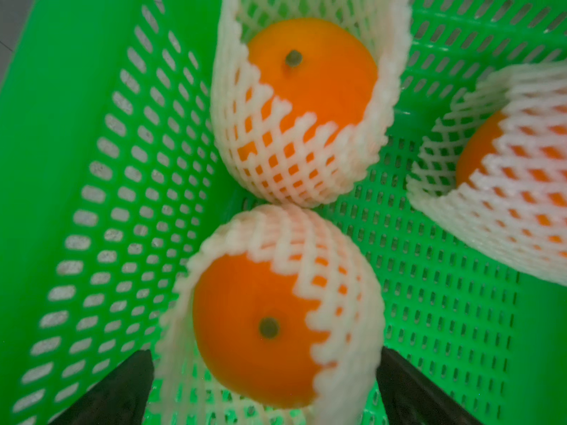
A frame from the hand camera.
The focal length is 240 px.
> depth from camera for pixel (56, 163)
Approx. 6.3 centimetres
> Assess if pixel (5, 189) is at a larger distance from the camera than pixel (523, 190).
Nope
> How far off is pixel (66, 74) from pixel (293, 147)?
Approx. 7.0 centimetres
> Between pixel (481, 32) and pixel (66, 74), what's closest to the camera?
Pixel (66, 74)
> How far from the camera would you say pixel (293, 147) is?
Approx. 8.7 centimetres
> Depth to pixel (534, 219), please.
Approx. 9.1 centimetres
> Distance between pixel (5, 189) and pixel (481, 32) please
Approx. 17.8 centimetres
